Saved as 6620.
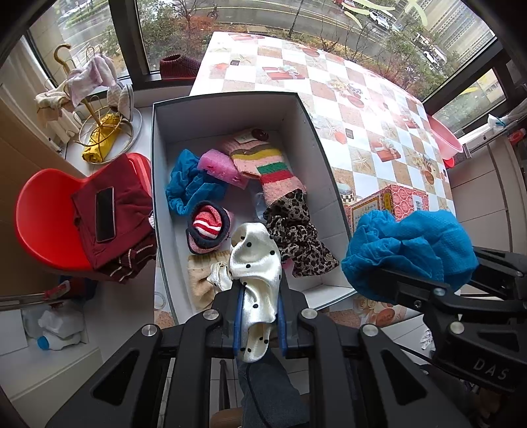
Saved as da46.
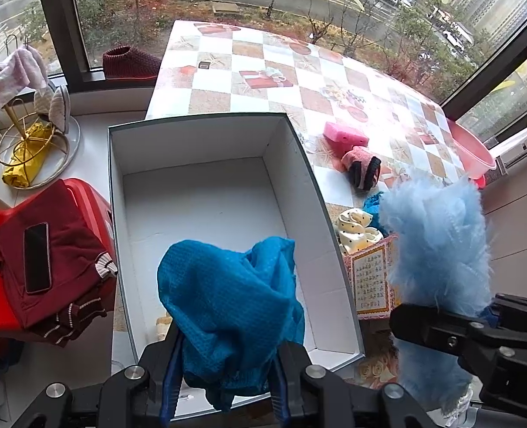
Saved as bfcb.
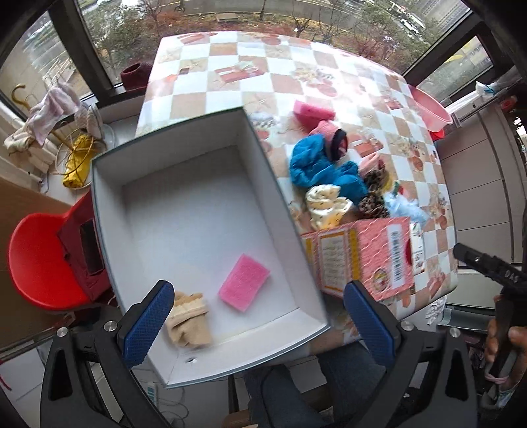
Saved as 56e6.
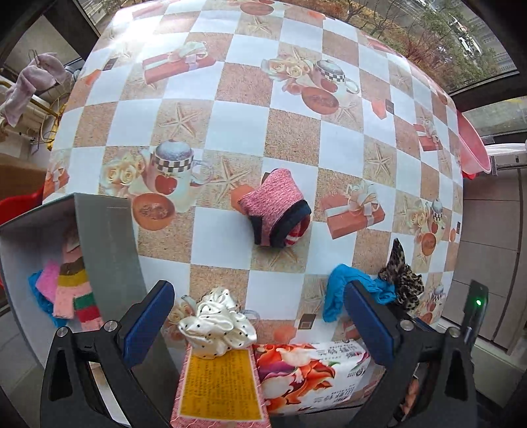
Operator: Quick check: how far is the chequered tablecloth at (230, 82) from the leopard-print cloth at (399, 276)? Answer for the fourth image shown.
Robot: 321mm
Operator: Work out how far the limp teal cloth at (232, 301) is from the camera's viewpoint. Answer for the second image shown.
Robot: 73mm
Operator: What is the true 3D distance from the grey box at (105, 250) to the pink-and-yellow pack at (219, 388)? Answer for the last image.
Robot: 156mm
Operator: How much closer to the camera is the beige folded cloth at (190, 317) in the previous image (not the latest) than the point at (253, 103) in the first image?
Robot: 33mm
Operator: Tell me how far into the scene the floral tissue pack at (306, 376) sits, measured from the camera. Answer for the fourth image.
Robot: 174mm
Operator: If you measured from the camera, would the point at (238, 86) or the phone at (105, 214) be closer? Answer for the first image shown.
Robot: The point at (238, 86)
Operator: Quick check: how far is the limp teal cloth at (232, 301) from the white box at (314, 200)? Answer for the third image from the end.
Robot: 222mm
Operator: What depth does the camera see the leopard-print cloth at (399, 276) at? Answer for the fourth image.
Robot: 208mm
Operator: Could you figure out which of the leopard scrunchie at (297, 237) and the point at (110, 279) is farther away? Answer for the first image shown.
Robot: The point at (110, 279)
